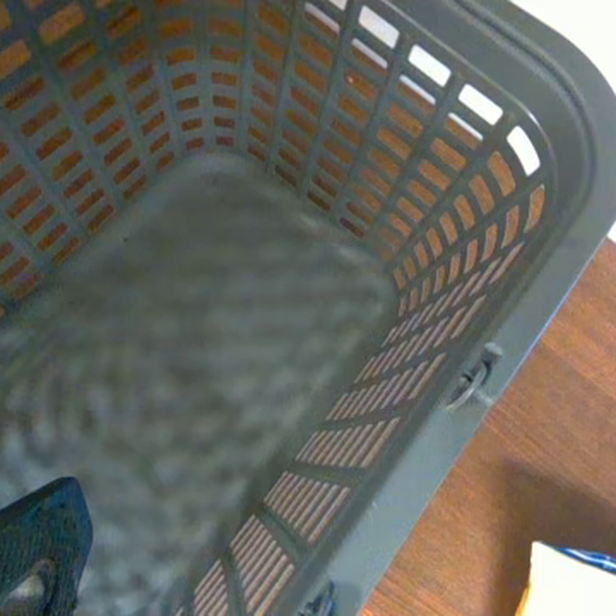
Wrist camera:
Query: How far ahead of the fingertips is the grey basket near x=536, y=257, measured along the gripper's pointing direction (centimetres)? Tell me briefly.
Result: 15.7 cm or so.
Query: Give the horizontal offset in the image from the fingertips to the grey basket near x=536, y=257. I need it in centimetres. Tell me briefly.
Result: It's 7.5 cm right.
